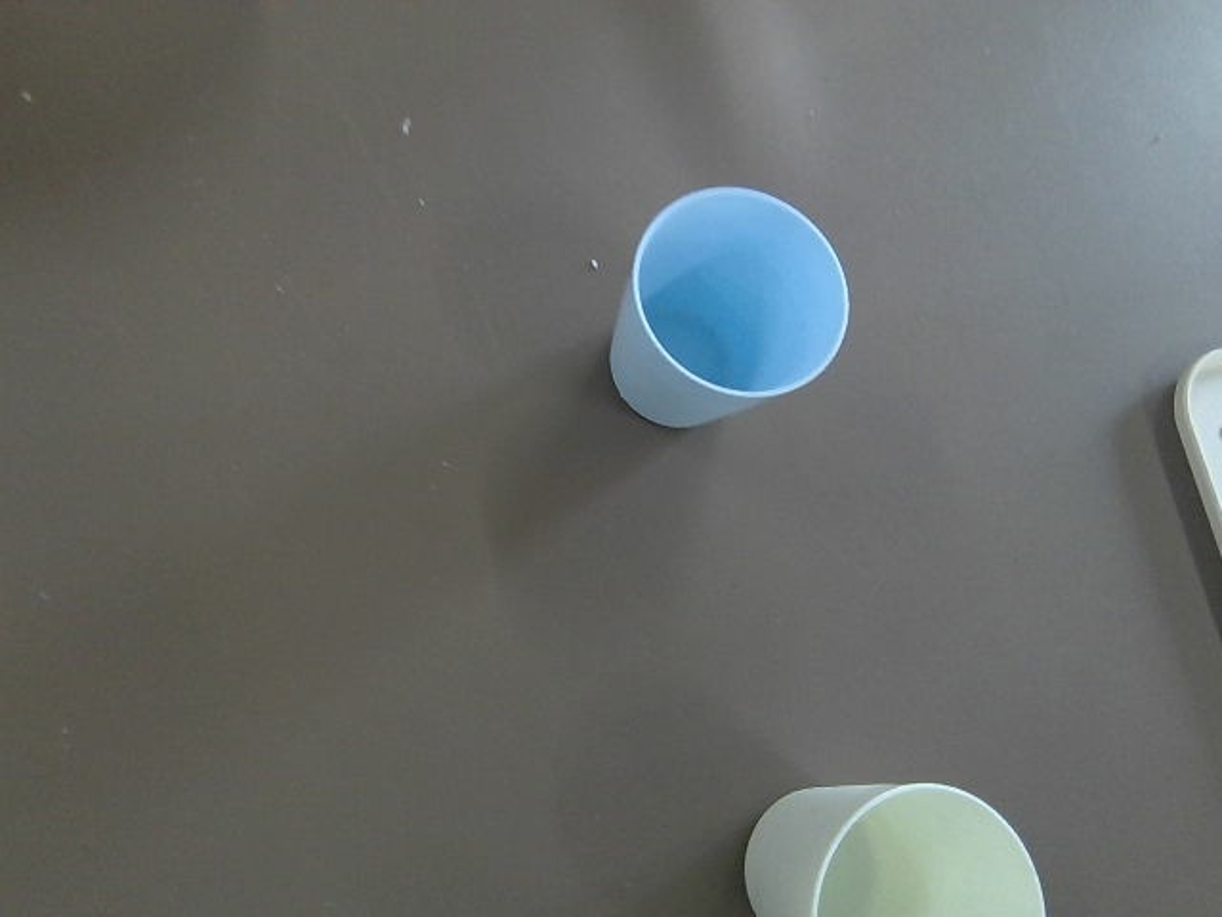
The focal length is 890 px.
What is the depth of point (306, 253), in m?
0.35
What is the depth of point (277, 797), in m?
0.30
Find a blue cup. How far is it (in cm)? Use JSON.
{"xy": [736, 297], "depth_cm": 35.8}
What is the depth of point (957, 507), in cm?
38.8
